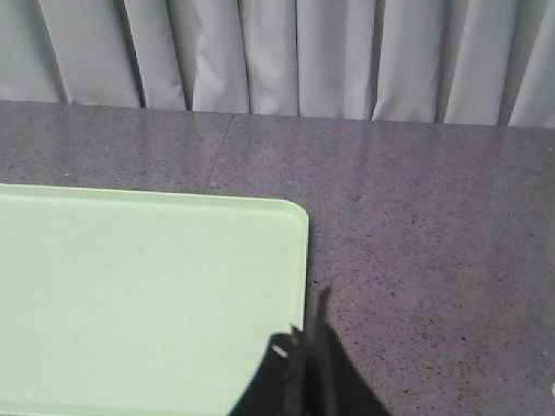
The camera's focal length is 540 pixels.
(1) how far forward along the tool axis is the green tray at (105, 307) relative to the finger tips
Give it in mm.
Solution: 269 millimeters.
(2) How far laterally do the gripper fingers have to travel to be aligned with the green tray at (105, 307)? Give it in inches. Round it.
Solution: Left 6 inches.
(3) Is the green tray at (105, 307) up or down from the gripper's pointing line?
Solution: Down.
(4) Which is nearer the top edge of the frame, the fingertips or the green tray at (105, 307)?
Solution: The green tray at (105, 307).
